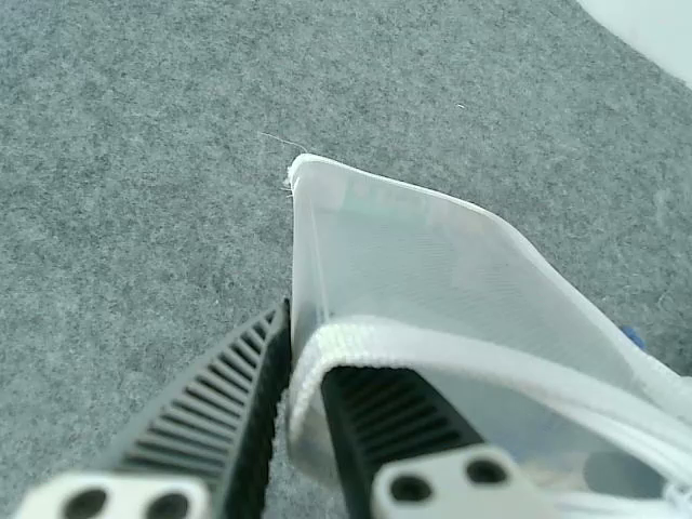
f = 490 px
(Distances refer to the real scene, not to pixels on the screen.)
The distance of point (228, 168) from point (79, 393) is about 14 cm.
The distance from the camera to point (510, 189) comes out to 33 cm.
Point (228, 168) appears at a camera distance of 29 cm.
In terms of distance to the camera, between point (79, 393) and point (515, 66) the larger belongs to point (515, 66).
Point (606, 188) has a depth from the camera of 34 cm.
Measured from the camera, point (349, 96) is 32 cm away.
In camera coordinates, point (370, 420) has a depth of 9 cm.
